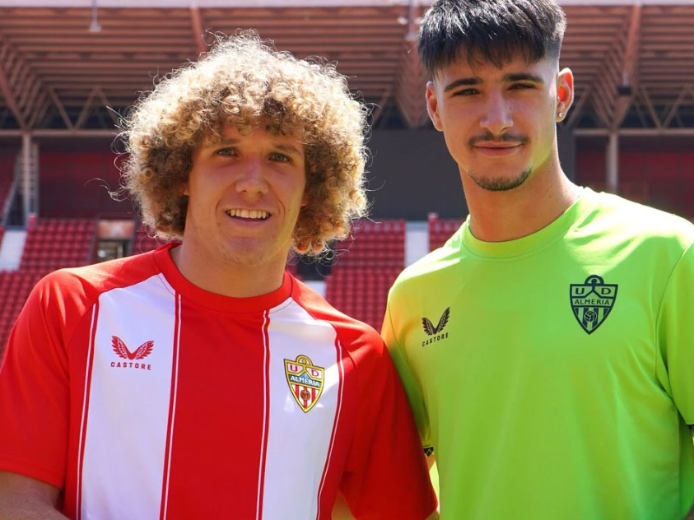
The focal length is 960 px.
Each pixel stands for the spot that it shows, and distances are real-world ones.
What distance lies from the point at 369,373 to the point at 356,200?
2.61 feet

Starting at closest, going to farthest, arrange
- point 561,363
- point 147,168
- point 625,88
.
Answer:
point 561,363 < point 147,168 < point 625,88

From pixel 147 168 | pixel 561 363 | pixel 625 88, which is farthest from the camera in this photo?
pixel 625 88

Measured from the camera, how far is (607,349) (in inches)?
90.3

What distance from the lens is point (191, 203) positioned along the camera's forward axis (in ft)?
9.24

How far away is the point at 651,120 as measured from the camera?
2720 cm

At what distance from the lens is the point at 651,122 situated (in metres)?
27.3

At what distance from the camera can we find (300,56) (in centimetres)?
2346

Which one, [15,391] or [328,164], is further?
[328,164]

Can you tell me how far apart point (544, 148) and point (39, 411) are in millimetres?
1429

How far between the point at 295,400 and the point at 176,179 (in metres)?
0.87

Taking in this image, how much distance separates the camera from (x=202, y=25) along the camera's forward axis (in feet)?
75.3

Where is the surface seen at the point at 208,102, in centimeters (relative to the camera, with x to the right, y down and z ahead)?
(-39, -45, 274)

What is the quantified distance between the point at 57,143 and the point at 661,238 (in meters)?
27.5

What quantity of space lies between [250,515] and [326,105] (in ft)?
4.16

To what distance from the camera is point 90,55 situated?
81.3ft

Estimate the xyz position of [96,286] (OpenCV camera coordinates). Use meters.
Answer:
(-0.66, 0.07, 2.55)

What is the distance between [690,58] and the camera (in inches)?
947

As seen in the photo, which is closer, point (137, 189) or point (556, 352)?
point (556, 352)

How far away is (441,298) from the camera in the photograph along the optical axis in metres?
2.66

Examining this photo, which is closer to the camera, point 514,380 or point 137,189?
point 514,380

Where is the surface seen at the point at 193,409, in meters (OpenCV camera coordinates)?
(-0.39, 0.38, 2.48)

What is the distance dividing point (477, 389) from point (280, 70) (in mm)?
1132
